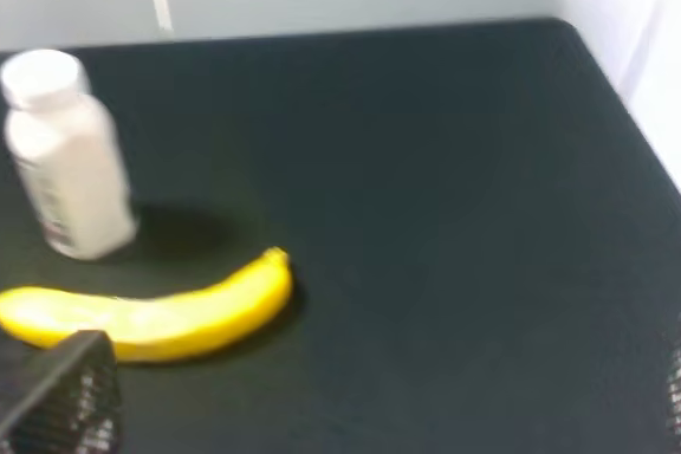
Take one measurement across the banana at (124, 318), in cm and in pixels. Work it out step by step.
Physical size ≈ 17.0 cm
Endpoints: (16, 336), (289, 293)
Size in the image = √((289 − 16)² + (336 − 293)²) = 276 px
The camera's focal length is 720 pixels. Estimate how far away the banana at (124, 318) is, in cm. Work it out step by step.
Depth = focal length × physical size / size in the image = 720 × 17.0 / 276 = 44.3 cm
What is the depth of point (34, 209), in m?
0.545
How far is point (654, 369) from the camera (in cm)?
46.8
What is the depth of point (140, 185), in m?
0.569
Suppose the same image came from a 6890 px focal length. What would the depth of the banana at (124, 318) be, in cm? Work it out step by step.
Depth = focal length × physical size / size in the image = 6890 × 17.0 / 276 = 424.4 cm
